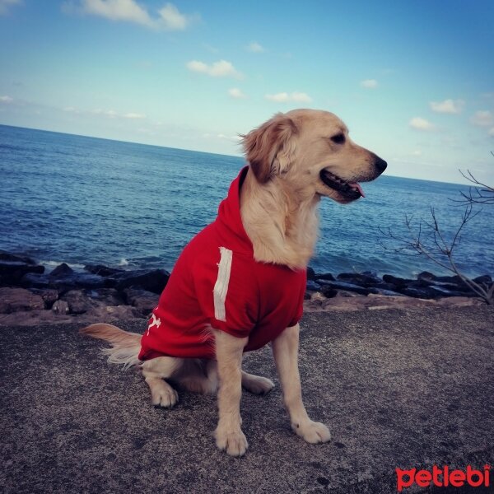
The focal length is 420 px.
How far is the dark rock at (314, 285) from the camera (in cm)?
1003.1
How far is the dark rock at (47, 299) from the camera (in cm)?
538.7
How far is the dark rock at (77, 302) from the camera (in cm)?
494.9
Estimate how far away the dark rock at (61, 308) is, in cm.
457.8
